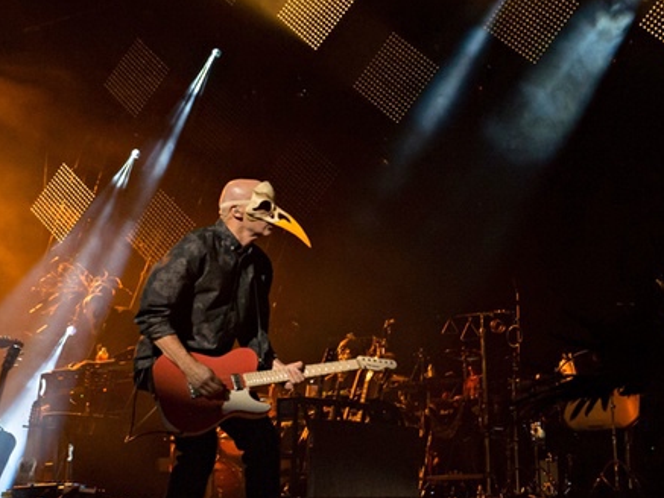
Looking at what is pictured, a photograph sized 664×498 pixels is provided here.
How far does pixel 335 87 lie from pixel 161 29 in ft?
7.49

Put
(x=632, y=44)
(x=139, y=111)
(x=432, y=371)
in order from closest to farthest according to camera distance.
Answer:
(x=632, y=44)
(x=432, y=371)
(x=139, y=111)

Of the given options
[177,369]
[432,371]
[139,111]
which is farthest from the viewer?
[139,111]

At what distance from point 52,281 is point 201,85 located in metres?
4.04

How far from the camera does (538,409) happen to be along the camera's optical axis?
12.8ft

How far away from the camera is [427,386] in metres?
9.89

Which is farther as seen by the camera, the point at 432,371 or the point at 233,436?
the point at 432,371

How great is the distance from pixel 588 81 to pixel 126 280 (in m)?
8.19

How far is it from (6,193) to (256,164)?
434cm

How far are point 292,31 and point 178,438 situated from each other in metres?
7.71

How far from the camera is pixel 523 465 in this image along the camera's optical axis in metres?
9.56

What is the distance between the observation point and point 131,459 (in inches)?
325

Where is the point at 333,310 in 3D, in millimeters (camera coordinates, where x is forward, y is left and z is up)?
(11636, -47, -838)

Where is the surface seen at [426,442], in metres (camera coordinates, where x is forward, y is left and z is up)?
(10.18, -1.15, -2.35)

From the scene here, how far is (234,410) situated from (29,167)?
36.9ft

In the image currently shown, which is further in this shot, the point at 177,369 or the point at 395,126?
the point at 395,126

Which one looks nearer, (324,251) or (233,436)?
(233,436)

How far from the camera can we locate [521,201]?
939cm

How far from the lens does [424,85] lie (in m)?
10.2

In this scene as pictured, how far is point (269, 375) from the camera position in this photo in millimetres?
3442

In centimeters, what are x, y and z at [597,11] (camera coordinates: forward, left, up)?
(858, -277, 249)

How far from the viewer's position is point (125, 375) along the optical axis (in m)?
9.29

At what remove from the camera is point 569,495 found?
8.63 metres
